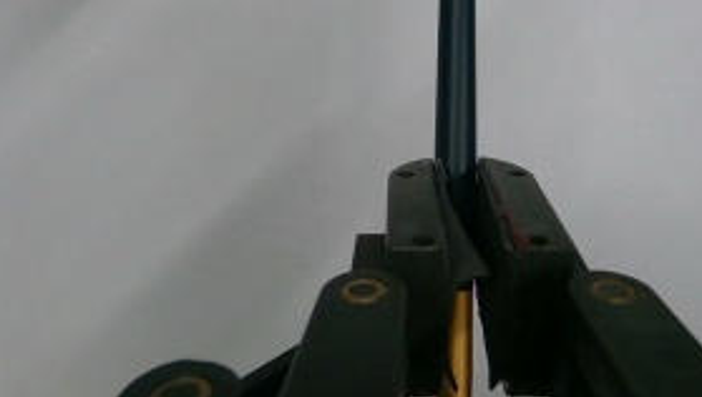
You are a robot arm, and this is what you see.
Prompt: What depth would a depth sensor at the camera report for the spot at (529,99)? Use mm.
Response: 179 mm.

Prompt: What is the depth value of the spot at (366,56)? Use mm.
Response: 181 mm.

Prompt: Figure out whether the spot at (517,307) or the spot at (76,260) is nearer the camera.
Response: The spot at (517,307).

Prompt: Can you tell me which is farther away, the spot at (519,192) or the spot at (13,91)?
Response: The spot at (13,91).

Prompt: How far from the camera would you say the spot at (16,21) is? Use mm.
Response: 183 mm.

